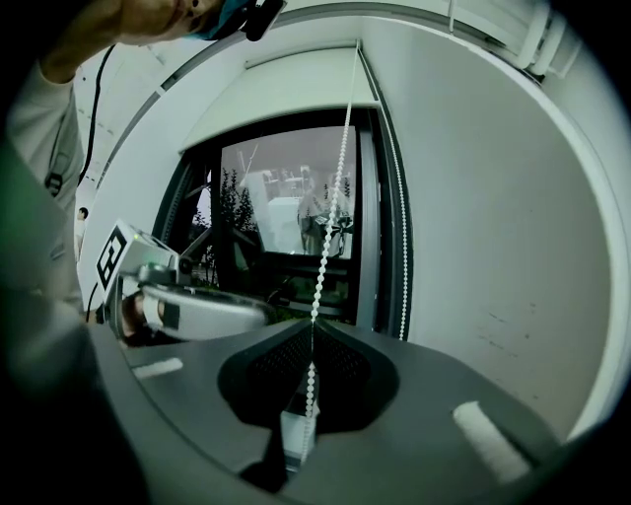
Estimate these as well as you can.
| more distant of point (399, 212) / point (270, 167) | point (270, 167) |
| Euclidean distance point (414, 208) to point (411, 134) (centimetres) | 13 |
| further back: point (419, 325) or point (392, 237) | point (392, 237) |
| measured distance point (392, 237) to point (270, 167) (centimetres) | 56 |
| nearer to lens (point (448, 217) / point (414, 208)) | point (448, 217) |
